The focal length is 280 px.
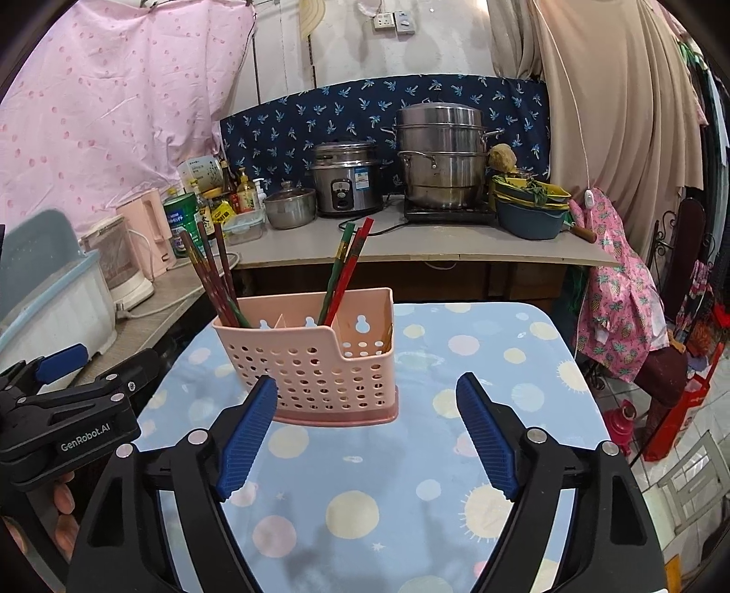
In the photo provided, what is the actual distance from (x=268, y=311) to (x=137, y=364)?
0.653 feet

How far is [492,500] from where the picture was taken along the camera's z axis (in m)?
0.211

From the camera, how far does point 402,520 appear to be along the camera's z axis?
21.1cm

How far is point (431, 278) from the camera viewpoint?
0.777 meters

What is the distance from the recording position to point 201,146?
95.0cm

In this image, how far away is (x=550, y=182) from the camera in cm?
85.7

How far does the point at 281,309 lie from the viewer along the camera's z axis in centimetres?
31.3

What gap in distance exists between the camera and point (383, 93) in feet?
2.892

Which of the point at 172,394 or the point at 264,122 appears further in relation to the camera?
the point at 264,122

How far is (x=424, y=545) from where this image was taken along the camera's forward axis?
185mm

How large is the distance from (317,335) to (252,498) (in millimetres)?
199

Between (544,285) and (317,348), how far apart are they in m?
0.778

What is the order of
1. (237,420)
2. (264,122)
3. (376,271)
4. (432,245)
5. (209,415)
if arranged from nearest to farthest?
(237,420), (209,415), (432,245), (376,271), (264,122)

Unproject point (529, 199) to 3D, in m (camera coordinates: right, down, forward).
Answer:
(0.415, -0.274, 0.601)

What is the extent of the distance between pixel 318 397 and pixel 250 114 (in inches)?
49.63

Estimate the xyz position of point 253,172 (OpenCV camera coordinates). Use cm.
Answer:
(-53.6, -63.6, 116.0)

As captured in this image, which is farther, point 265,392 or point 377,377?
point 377,377
